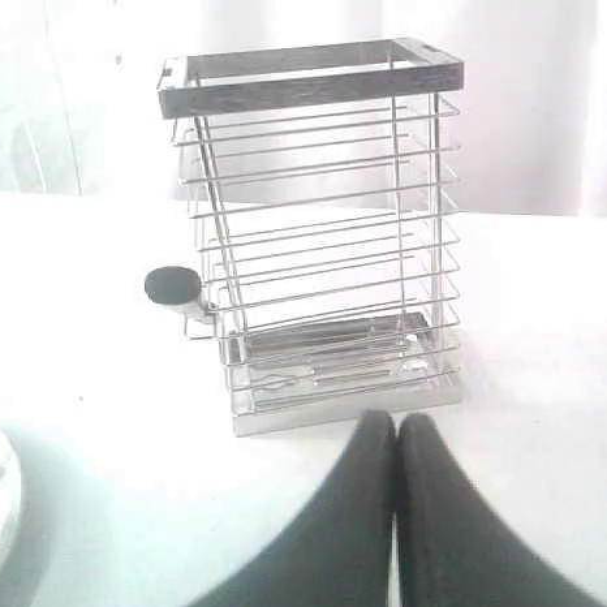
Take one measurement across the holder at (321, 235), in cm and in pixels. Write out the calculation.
Actual size: about 23.9 cm
Opposite edges: (301, 424), (306, 45)
Size in pixels = sqrt((306 - 301)^2 + (424 - 45)^2) = 379 px
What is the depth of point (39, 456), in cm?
37.7
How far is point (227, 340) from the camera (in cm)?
46.3
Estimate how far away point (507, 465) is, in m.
0.37
